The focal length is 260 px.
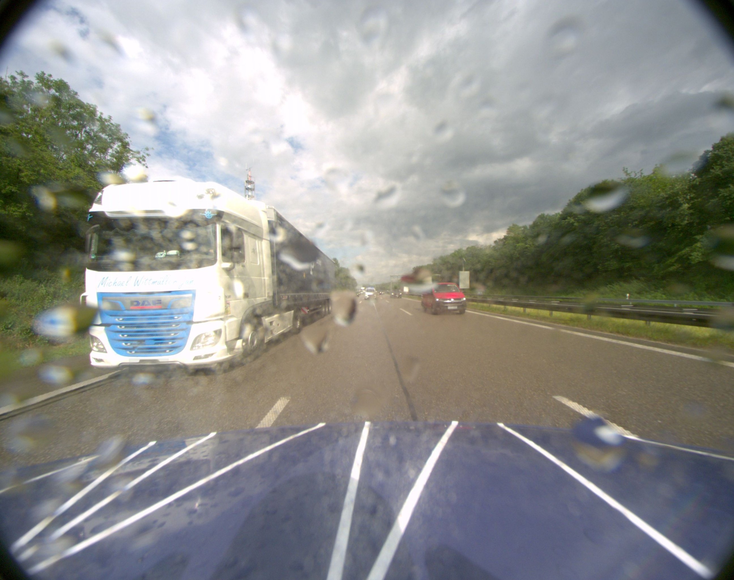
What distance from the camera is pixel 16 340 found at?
334 inches

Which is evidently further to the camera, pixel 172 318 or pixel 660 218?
pixel 660 218

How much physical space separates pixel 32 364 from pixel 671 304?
1611 inches

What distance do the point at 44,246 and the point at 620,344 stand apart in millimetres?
26239

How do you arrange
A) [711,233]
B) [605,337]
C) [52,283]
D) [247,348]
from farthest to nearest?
[711,233], [52,283], [605,337], [247,348]

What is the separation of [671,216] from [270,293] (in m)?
45.5

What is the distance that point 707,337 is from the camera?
22.1 ft

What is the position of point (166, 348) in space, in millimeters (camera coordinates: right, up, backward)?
(-3596, -989, -4598)

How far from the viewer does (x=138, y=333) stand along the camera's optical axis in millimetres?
4579

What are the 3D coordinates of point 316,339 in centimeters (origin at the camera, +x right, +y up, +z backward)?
(-183, -164, -913)

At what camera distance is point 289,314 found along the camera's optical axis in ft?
29.6

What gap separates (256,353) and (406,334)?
5442mm

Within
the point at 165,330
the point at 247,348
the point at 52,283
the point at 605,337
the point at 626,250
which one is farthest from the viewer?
the point at 626,250

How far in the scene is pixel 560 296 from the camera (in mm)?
43036

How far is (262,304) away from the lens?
6.53m

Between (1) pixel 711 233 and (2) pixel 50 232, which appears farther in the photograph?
(1) pixel 711 233

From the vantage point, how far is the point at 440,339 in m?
8.56

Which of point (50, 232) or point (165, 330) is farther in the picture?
point (50, 232)

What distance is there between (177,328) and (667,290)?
43817mm

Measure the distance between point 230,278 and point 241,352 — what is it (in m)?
1.55

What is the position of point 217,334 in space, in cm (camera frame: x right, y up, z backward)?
(-274, -76, -469)

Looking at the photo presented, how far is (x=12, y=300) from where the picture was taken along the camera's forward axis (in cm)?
987

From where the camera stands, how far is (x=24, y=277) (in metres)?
11.6
